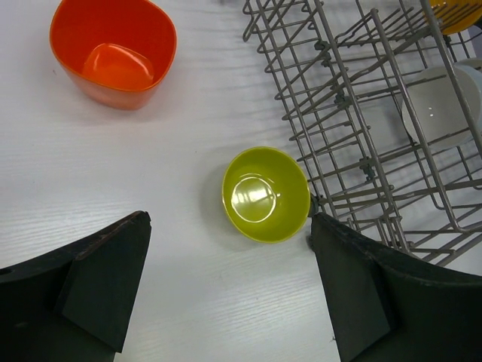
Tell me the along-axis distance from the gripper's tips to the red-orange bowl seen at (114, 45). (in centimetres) 26.8 centimetres in the pointing direction.
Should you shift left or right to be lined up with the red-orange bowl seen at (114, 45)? My answer: left.
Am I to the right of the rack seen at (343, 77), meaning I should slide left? no
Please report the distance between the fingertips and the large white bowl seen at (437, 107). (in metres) Around 0.407 metres, I'd say.
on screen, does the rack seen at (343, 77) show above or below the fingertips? The rack seen at (343, 77) appears above the fingertips in the picture.
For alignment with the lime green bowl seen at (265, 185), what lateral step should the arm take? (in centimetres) 3.5 centimetres to the right.
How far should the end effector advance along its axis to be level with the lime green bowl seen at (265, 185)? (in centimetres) Looks like 16.1 centimetres.
